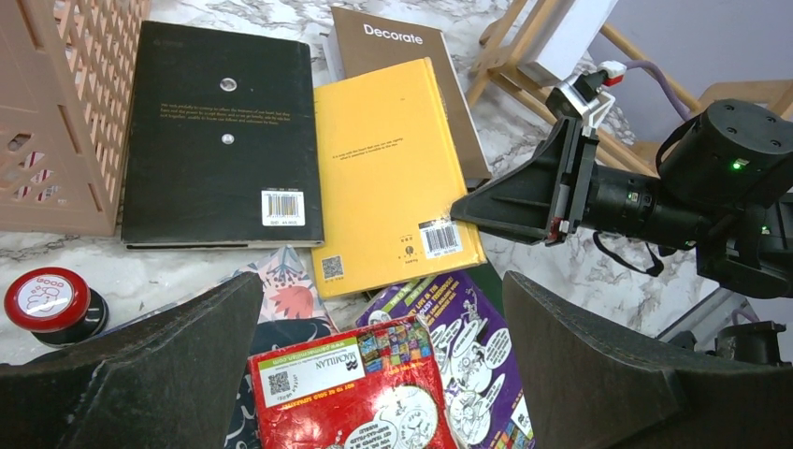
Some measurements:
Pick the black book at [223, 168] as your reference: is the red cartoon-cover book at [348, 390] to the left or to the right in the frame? right
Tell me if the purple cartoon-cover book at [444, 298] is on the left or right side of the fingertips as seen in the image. right
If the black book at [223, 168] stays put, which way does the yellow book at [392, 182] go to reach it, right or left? left
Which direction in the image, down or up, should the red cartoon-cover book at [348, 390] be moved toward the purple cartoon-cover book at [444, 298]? up
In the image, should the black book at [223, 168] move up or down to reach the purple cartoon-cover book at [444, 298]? down
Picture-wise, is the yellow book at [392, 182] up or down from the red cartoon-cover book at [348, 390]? up
